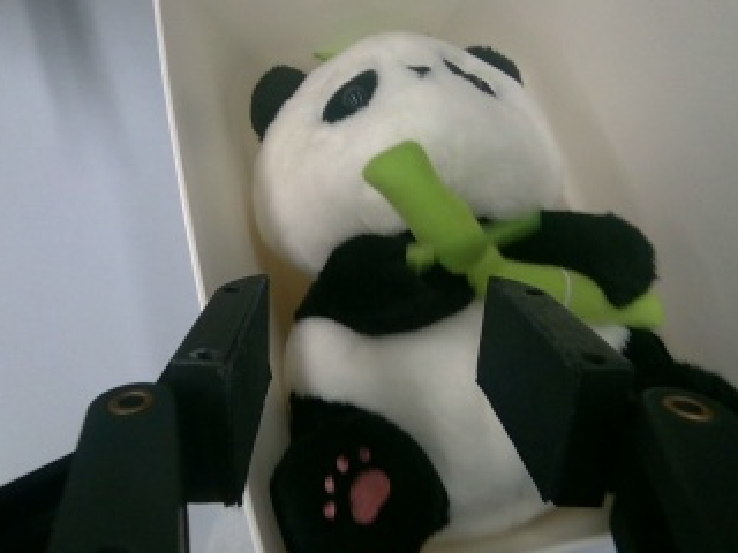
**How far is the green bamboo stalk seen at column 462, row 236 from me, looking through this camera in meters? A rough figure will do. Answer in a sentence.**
In camera coordinates, the green bamboo stalk seen at column 462, row 236 has a depth of 0.15 meters.

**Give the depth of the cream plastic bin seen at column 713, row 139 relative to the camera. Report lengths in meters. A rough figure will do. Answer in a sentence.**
From the viewpoint of this photo, the cream plastic bin seen at column 713, row 139 is 0.19 meters away.

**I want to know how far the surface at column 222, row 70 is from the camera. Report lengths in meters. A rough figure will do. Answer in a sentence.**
The surface at column 222, row 70 is at a depth of 0.22 meters.

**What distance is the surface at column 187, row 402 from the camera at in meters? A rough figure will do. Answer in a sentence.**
The camera sees the surface at column 187, row 402 at a depth of 0.07 meters.

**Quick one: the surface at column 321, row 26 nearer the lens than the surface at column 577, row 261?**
No.

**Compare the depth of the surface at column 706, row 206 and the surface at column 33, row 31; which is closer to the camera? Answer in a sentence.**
The surface at column 706, row 206 and the surface at column 33, row 31 differ in depth, and the closer of them is the surface at column 706, row 206.

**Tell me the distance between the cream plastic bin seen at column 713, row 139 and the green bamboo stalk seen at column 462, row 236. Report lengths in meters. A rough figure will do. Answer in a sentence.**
The distance from the cream plastic bin seen at column 713, row 139 to the green bamboo stalk seen at column 462, row 236 is 0.11 meters.

